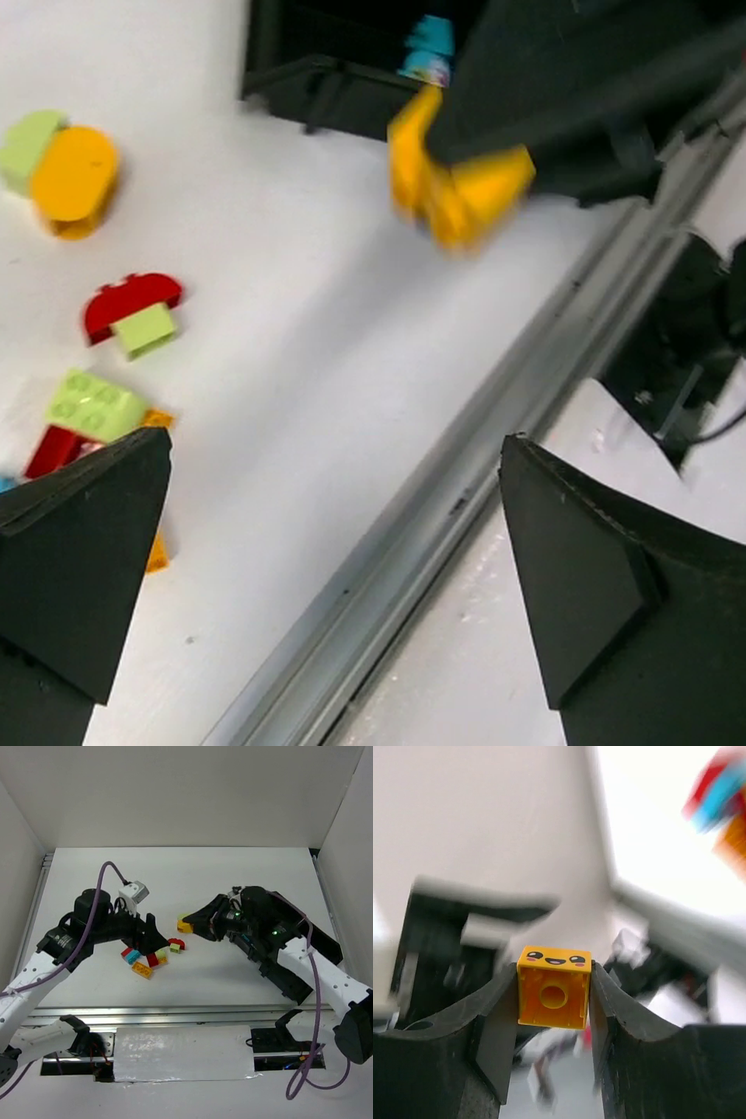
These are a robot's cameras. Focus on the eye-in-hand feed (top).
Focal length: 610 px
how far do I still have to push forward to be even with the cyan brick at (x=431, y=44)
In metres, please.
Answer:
approx. 0.415 m
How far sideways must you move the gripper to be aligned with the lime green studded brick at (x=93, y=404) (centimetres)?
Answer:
13.8 cm to the left
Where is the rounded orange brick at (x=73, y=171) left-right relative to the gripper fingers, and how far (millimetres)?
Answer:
163 mm to the left
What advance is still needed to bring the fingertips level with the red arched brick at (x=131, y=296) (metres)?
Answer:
approx. 0.181 m
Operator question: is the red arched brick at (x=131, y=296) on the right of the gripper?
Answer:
no
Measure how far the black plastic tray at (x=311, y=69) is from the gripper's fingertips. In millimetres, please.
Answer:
approx. 314 mm
